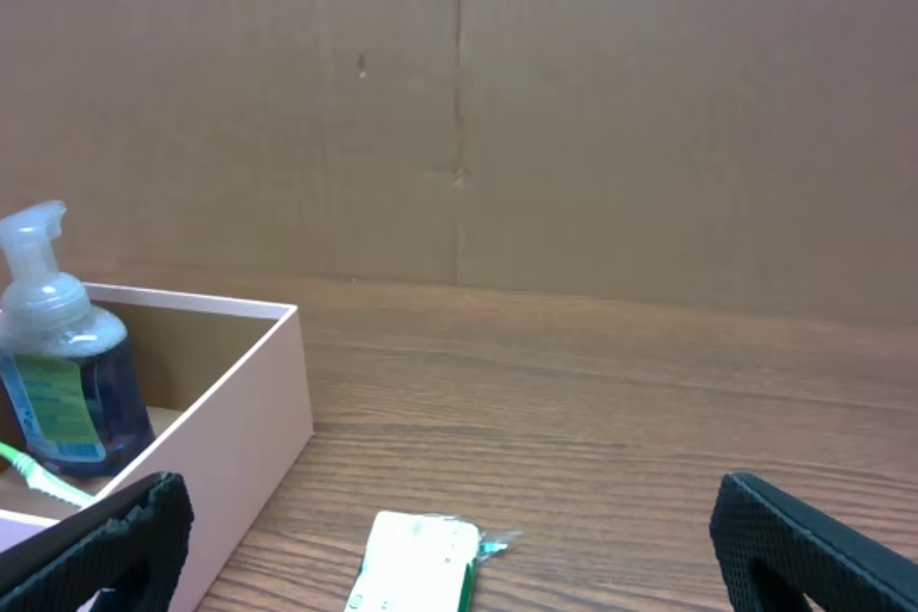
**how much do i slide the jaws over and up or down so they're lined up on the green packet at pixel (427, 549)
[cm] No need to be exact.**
left: 1, down: 16

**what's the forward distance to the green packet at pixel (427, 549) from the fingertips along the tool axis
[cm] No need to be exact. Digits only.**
13

